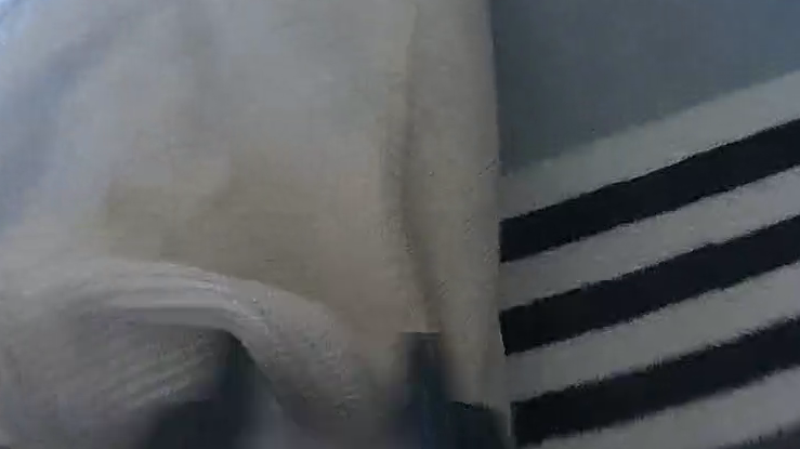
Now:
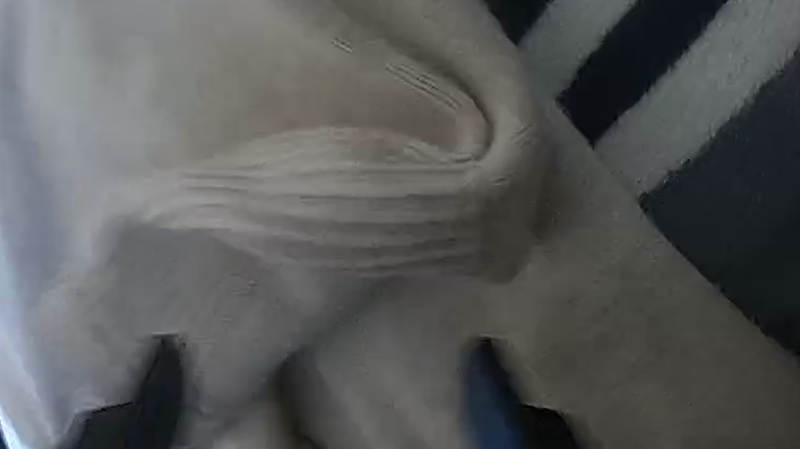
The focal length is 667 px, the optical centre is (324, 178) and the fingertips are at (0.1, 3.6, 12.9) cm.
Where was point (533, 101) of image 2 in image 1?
[484, 394]
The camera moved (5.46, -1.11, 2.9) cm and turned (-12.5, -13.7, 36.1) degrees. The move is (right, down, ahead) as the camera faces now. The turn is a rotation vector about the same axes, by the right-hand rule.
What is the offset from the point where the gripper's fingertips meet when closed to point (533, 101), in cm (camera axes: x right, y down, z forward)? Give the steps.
In image 1: (484, 394)
Lens distortion: too large to triangulate
Depth ≈ 11.1 cm
Right of the camera = (x − centre x) × depth ÷ focal length = (533 − 324) × 11.1 ÷ 667 = 3.5 cm
Down from the camera = (y − centre y) × depth ÷ focal length = (101 − 178) × 11.1 ÷ 667 = -1.3 cm
Offset = (right, down, depth) − fingertips = (3.5, -1.3, 11.1) − (0.1, 3.6, 12.9) = (3.4, -4.9, -1.8) cm
Would closing now pinch that exact spot? no
